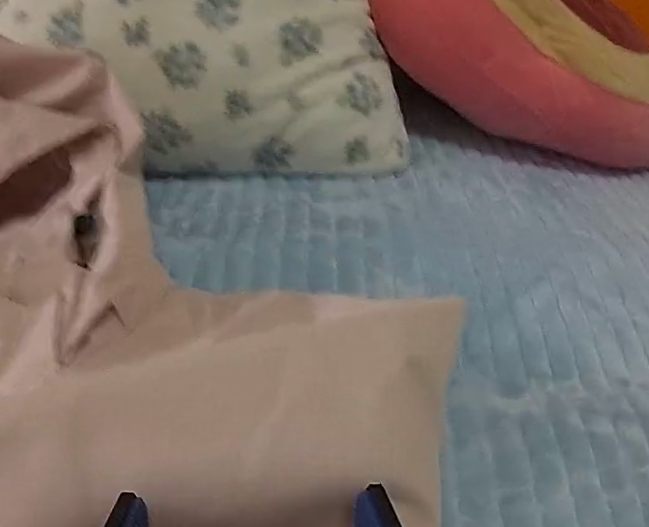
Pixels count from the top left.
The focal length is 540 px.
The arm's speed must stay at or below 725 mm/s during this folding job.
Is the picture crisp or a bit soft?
A bit soft and blurry.

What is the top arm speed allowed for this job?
725 mm/s

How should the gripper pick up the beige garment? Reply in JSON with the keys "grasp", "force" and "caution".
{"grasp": "pinch a fold or edge of the fabric", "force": "light but firm enough not to slip", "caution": "lift slowly and avoid catching the bedding underneath"}

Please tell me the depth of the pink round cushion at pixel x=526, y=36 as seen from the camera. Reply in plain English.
Roughly 15.1 inches.

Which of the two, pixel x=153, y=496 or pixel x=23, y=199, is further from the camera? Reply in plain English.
Pixel x=23, y=199 sits farther back.

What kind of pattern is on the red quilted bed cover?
The cover is light blue, with a grid-like quilted texture.

